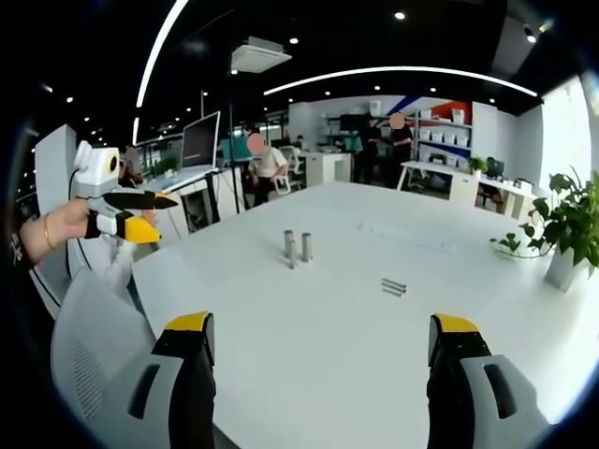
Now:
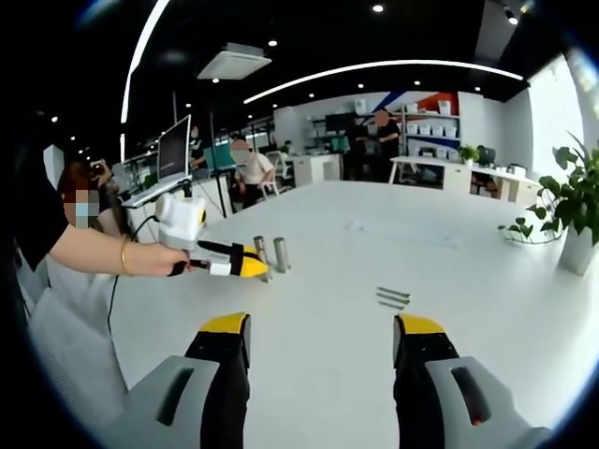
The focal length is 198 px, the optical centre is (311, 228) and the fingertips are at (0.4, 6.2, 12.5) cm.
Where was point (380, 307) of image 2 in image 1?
[384, 294]
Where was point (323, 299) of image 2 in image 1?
[339, 285]
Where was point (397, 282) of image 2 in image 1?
[397, 276]
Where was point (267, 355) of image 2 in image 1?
[288, 335]
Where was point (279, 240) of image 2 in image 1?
[306, 235]
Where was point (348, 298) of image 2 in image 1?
[359, 285]
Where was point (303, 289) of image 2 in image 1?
[323, 277]
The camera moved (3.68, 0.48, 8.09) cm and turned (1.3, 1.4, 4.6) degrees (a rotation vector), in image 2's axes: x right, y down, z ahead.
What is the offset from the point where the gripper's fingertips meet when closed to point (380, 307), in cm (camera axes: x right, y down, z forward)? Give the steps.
Match in image 1: (384, 294)
Lens distortion: too large to triangulate
Depth ≈ 25.6 cm
Right of the camera ≈ 9.9 cm
Down from the camera ≈ 11.4 cm
Offset = (right, down, depth) - fingertips = (9.9, 11.4, 25.6) - (0.4, 6.2, 12.5) = (9.5, 5.2, 13.1) cm
Between the fingers? no
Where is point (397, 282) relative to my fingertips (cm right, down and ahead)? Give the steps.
Match in image 1: (397, 276)
Lens distortion: small
Without the rotation = (397, 276) rotated by (-1.3, -1.4, -4.6) degrees = (395, 273)
Shift in y = 273 - 282 = -9 px, too small to triangulate
Depth ≈ 29.9 cm
Right of the camera ≈ 14.3 cm
Down from the camera ≈ 9.1 cm
Offset = (right, down, depth) - fingertips = (14.3, 9.1, 29.9) - (0.4, 6.2, 12.5) = (13.9, 2.9, 17.4) cm
Between the fingers? no
